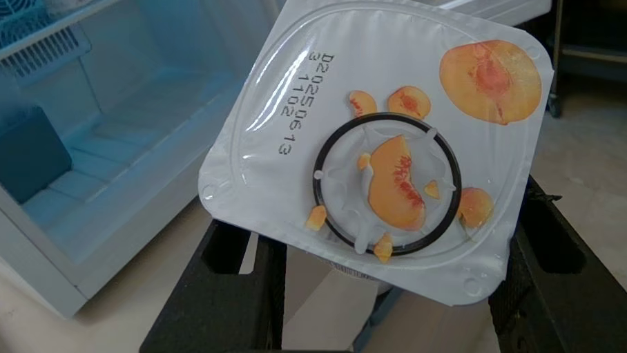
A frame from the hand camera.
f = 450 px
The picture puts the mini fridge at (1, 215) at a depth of 35.0 centimeters.
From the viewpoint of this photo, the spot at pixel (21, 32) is 51.7 centimeters away.
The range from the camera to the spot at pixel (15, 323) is 42.1 centimeters.
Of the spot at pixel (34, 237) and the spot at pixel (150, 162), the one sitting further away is the spot at pixel (150, 162).
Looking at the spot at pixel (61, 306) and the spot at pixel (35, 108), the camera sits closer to the spot at pixel (61, 306).
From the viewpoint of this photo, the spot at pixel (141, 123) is 55.3 centimeters away.
